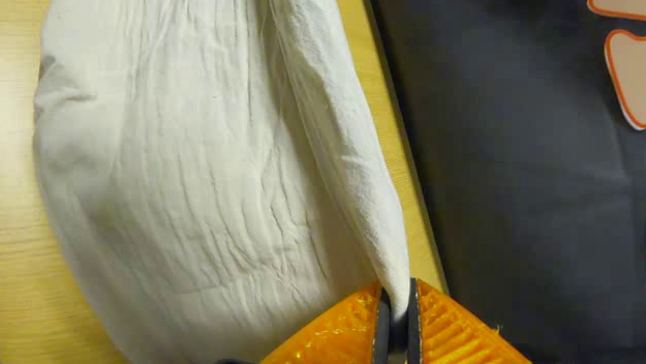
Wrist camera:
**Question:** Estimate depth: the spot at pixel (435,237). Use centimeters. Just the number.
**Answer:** 53.9

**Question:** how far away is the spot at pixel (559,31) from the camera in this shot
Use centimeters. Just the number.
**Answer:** 33.6

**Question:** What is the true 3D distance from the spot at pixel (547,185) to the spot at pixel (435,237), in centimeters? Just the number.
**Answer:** 22.0

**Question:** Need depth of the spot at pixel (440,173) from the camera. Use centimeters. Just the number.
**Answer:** 49.8

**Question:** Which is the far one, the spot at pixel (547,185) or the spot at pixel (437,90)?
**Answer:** spot at pixel (437,90)

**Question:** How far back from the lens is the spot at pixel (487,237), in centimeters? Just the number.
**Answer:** 45.3

